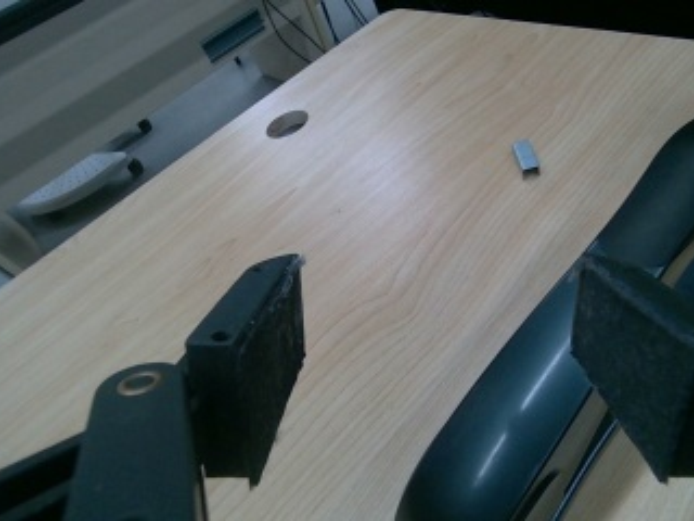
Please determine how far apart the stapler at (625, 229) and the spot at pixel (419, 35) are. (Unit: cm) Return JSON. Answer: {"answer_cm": 45.7}
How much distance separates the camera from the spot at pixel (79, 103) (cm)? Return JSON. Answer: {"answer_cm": 130.2}
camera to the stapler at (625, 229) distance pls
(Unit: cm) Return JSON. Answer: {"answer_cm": 16.9}
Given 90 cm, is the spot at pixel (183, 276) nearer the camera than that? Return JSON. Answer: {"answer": true}
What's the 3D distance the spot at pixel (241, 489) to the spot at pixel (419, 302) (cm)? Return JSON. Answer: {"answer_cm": 14.8}
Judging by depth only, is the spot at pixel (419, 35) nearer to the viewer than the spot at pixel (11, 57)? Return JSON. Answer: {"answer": true}
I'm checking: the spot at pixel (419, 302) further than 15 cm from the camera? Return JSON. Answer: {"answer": true}
